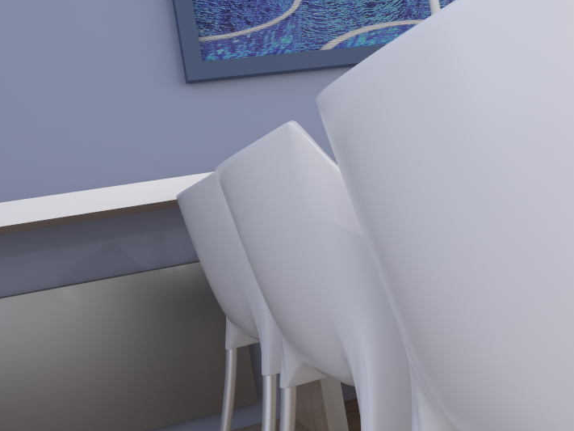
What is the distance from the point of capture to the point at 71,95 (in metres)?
2.40

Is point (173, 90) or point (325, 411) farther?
point (173, 90)

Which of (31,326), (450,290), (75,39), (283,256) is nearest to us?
(450,290)

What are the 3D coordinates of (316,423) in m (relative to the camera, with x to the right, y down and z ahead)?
(0.09, 0.63, 2.21)

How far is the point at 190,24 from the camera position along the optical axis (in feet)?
8.02

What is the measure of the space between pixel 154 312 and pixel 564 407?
200 cm

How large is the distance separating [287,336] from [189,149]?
1460 mm

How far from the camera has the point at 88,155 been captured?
7.89ft

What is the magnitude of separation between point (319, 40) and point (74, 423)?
151 cm

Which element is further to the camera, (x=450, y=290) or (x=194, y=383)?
(x=194, y=383)

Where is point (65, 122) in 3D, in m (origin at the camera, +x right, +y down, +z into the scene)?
(-0.73, -0.31, 2.39)

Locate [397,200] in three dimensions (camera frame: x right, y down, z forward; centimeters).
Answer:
(8, -1, 54)

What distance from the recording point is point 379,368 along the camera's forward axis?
93cm

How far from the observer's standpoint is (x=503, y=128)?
16.9 inches

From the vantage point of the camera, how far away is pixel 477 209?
463mm

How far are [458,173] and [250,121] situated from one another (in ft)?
6.96

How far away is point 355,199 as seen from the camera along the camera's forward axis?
640mm

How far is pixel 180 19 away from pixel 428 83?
211 centimetres

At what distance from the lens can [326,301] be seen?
0.97 m

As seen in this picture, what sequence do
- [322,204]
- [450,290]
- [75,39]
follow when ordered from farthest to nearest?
[75,39]
[322,204]
[450,290]

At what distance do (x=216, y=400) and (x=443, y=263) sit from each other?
6.54 ft

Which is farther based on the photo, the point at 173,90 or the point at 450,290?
the point at 173,90

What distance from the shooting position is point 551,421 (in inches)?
18.9
